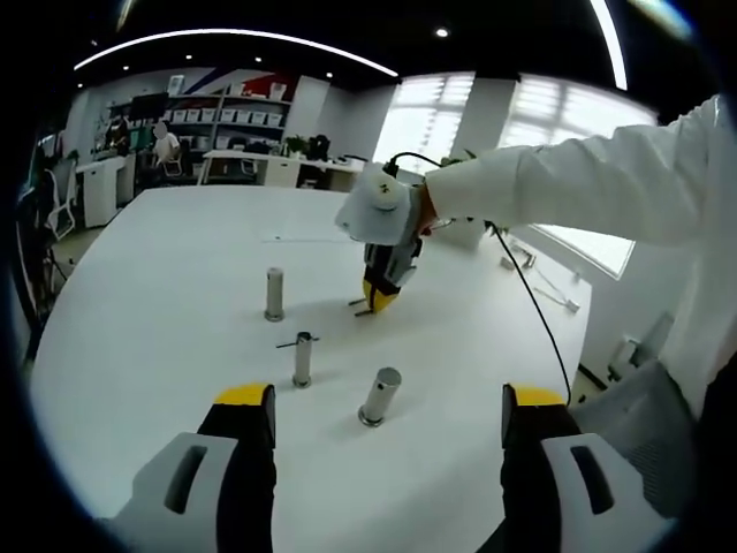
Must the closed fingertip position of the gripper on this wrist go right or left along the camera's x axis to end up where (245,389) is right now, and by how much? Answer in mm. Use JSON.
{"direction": "left", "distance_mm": 64}

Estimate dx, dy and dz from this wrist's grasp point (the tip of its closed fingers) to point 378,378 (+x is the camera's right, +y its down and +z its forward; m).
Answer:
(-0.008, 0.015, 0.058)

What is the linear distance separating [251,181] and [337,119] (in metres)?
2.591

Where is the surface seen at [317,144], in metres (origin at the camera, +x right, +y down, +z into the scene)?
(-1.022, -2.064, 3.191)

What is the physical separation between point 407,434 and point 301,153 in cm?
356.4

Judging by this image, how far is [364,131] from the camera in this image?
4.243m

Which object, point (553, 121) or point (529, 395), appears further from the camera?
point (553, 121)

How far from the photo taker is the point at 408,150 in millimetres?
3455

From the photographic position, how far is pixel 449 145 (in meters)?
2.855

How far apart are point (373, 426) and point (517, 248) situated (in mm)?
1354

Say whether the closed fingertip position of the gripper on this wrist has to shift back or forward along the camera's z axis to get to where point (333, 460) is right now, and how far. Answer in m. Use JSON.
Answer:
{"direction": "forward", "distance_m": 0.040}

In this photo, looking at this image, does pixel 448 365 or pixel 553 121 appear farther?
pixel 553 121

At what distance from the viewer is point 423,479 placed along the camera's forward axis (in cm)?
15.5

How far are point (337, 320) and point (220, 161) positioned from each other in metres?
5.144

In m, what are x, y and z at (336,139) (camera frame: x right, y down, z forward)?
(-1.107, -3.265, 4.917)

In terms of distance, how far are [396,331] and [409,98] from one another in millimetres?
4405

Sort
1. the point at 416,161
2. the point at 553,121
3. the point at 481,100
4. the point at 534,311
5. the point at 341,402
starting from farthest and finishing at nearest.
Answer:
the point at 416,161, the point at 481,100, the point at 553,121, the point at 534,311, the point at 341,402

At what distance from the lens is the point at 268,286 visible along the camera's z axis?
0.849ft

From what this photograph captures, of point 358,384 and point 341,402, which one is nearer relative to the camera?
point 341,402

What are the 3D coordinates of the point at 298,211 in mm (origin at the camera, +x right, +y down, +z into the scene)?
(-263, -212, 694)

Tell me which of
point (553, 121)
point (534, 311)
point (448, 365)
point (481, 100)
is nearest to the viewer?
point (448, 365)

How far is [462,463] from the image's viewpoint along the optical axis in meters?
0.174

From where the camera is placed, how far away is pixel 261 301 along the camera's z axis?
0.985ft

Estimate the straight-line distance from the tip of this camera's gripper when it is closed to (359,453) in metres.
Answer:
0.105

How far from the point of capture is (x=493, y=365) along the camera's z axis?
31.9 centimetres

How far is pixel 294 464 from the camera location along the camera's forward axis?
0.462 feet

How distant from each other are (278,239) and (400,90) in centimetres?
456.7
